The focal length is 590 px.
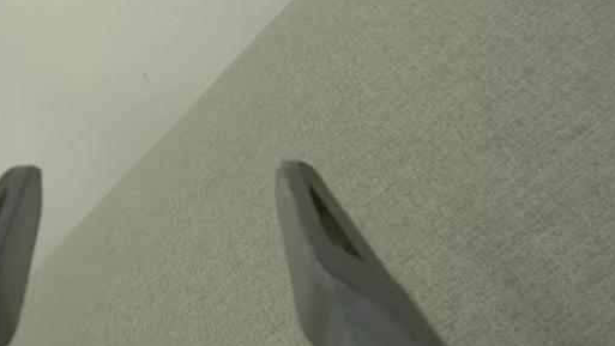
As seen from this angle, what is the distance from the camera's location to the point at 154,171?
0.44m

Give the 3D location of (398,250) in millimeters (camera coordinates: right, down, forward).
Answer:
(32, 28, 235)

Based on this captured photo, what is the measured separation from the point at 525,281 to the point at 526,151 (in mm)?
47

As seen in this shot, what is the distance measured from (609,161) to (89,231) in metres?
0.38

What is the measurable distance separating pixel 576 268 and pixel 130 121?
1.821ft

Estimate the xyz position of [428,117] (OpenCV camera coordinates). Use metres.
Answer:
(0.049, -0.024, 0.262)

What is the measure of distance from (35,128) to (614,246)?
0.61 metres

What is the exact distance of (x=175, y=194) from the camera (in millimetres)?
382

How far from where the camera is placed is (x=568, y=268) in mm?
195

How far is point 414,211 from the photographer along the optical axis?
24.0cm

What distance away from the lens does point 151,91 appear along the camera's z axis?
0.65 meters

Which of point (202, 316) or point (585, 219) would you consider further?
point (202, 316)

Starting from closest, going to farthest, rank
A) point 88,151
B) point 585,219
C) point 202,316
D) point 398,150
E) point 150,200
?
1. point 585,219
2. point 398,150
3. point 202,316
4. point 150,200
5. point 88,151

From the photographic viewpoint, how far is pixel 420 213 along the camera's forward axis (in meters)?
0.24

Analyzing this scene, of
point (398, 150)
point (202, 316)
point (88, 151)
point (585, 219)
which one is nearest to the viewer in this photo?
point (585, 219)

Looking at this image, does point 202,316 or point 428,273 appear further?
point 202,316

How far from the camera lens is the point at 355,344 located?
0.08 meters

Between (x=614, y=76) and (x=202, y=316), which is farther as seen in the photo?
(x=202, y=316)

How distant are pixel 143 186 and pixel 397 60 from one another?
0.745ft

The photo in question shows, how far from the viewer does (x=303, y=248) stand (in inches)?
3.65

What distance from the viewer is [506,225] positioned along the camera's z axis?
0.21 metres

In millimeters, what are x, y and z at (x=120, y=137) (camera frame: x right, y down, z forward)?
(-220, -42, 672)
